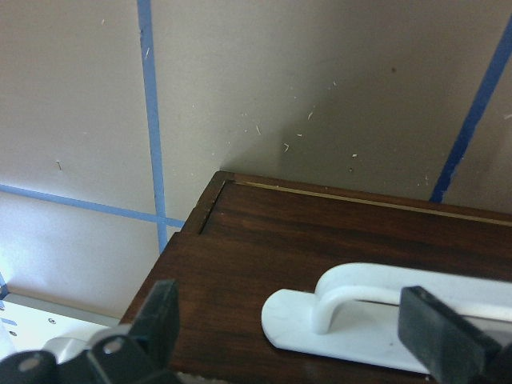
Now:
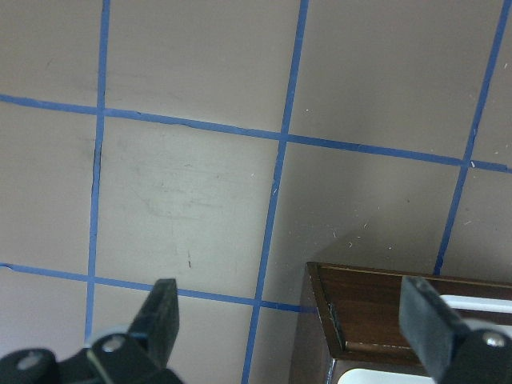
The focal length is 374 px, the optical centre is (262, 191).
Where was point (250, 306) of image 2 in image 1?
[154, 224]
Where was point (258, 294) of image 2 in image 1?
[160, 208]
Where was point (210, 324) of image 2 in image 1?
[108, 239]
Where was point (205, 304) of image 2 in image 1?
[95, 215]
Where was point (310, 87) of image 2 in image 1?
out of view
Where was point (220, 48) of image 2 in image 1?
out of view
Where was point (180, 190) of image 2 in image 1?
[6, 51]
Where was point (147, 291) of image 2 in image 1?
[22, 195]
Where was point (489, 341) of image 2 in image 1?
on the gripper
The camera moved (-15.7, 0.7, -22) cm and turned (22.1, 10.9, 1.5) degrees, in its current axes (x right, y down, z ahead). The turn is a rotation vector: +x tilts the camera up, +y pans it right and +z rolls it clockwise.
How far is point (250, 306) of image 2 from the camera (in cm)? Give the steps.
In image 1: (154, 224)
Lens distortion: small
Without the rotation = (154, 224) rotated by (-22.1, -10.9, -1.5) degrees = (54, 398)
Parallax in x = 54 - 250 = -196 px
Pixels from centre = 54 - 262 = -208 px
Depth = (focal length · move right - pixels from centre · move ahead) / parallax = (374 · (-15.7) - (-208) · (-22)) / (-196) = (-5871.8 - 4576) / (-196) = -10447.8 / (-196) = 53.3 cm
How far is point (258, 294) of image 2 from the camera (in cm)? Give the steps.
In image 1: (160, 208)
Lens distortion: small
Without the rotation = (160, 208) rotated by (-22.1, -10.9, -1.5) degrees = (64, 376)
Parallax in x = 64 - 258 = -194 px
Pixels from centre = 64 - 262 = -198 px
Depth = (focal length · move right - pixels from centre · move ahead) / parallax = (374 · (-15.7) - (-198) · (-22)) / (-194) = (-5871.8 - 4356) / (-194) = -10227.8 / (-194) = 52.7 cm
